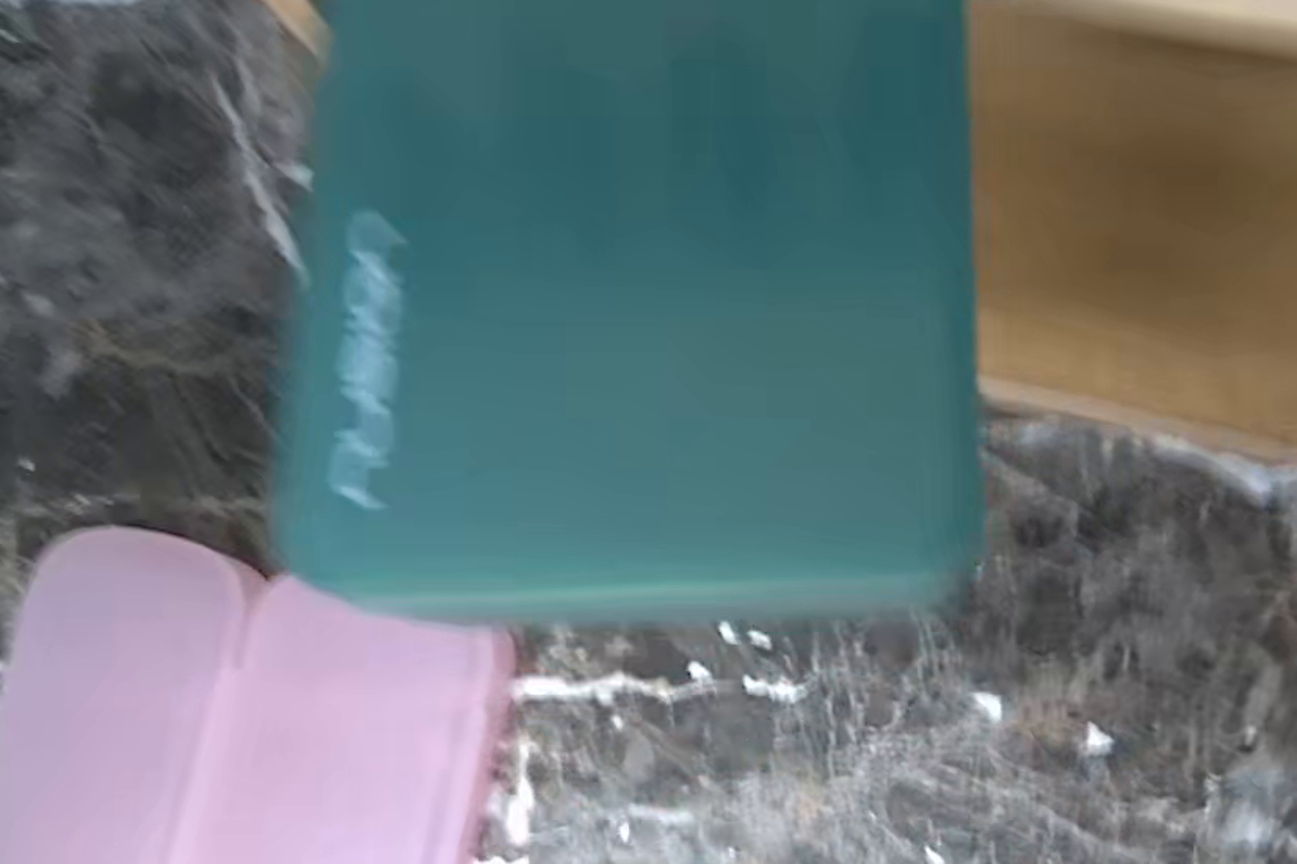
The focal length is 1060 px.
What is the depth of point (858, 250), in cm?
9.8
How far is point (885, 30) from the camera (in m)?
0.102
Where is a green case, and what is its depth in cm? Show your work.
Pixel: (634, 226)
Endpoints: (317, 117), (966, 117)
Size in the image = 966 - 317 = 649 px
Real size ≈ 6.6 cm
Distance from the camera = focal length * real size / size in the image = 1060 * 6.6 / 649 = 10.8 cm
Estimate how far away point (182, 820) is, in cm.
30.5
